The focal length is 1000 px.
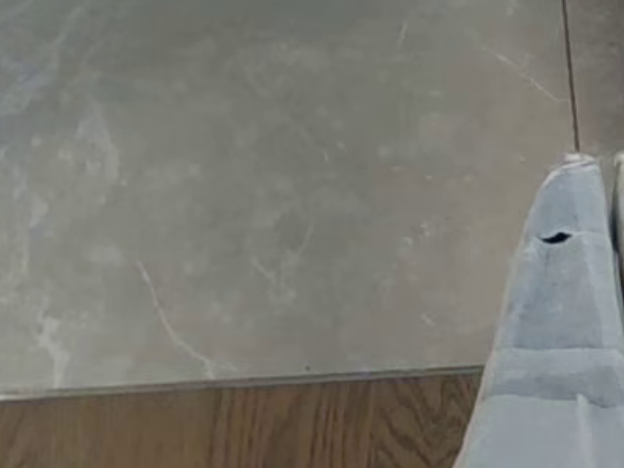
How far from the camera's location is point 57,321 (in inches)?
34.12

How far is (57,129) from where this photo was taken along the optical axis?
0.977 m

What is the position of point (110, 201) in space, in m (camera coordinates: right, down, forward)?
(-0.169, -0.028, 0.922)

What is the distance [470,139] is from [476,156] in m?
0.020

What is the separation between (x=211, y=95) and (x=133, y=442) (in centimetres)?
33.6

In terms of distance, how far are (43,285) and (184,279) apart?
117mm

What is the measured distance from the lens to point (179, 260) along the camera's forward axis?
0.874 m

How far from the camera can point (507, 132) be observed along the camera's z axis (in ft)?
2.880

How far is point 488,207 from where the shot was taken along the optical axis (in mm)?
841

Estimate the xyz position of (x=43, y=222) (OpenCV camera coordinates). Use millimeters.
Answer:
(-224, -9, 923)

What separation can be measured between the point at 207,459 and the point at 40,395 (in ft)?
0.489

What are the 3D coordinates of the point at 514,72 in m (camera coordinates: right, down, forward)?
(0.187, -0.149, 0.911)

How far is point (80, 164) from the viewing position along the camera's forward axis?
95.0cm

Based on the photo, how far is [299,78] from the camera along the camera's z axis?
956 millimetres

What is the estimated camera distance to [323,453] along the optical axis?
29.81 inches

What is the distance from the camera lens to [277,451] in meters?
0.765

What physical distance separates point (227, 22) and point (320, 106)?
149 mm
